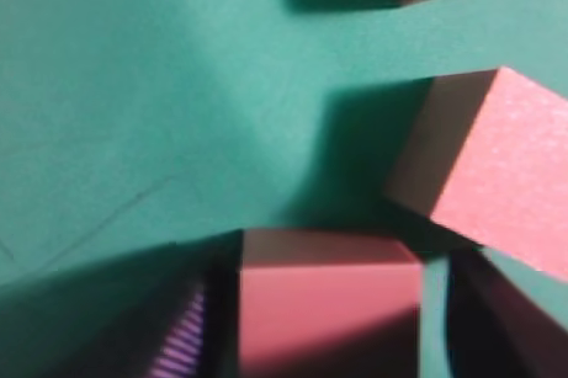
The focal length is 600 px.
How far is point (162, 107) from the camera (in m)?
0.124
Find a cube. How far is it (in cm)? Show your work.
Pixel: (504, 163)
Endpoints: (475, 240), (544, 88)
Size in the image = √((544 - 475)² + (240 - 88)²) = 167 px
True size ≈ 3.0 cm
Distance from the camera = focal length · true size / size in the image = 600 · 3.0 / 167 = 10.8 cm
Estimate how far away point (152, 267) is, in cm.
12.5
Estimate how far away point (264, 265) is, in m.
0.100
